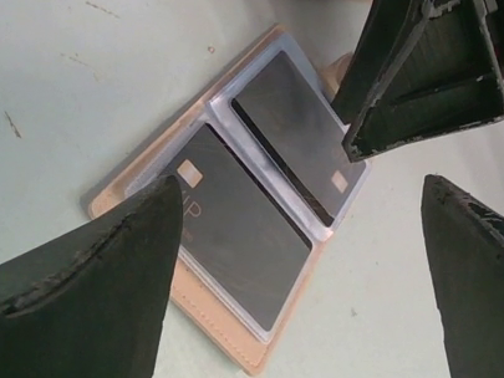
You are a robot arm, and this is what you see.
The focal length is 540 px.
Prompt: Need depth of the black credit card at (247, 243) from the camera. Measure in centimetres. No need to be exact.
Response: 24

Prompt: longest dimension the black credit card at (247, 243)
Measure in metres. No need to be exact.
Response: 0.08

